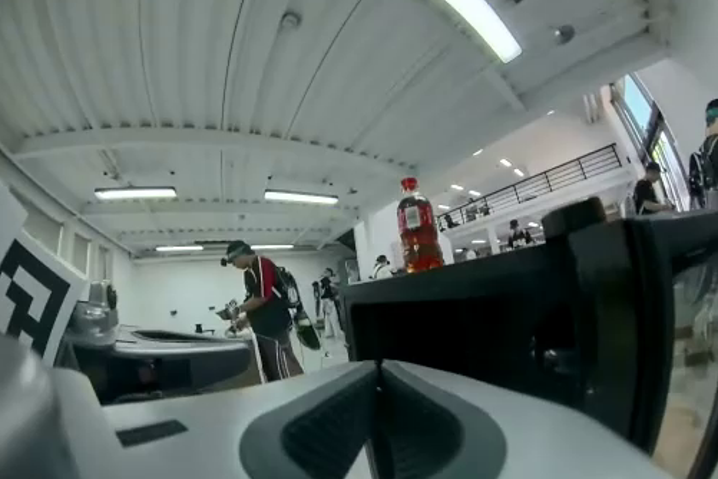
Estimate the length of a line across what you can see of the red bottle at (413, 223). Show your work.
Actual size ≈ 5.3 cm
Endpoints: (399, 227), (432, 220)
Size in pixels = √((432 − 399)² + (227 − 220)²) = 34 px
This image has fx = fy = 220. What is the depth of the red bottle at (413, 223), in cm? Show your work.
Depth = focal length × actual size ÷ size in pixels = 220 × 5.3 ÷ 34 = 34.3 cm
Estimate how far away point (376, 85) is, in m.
1.802
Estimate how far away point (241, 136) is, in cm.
200.4
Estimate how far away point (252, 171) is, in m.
2.731
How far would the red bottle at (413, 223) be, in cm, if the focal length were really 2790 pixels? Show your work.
Depth = focal length × actual size ÷ size in pixels = 2790 × 5.3 ÷ 34 = 434.9 cm
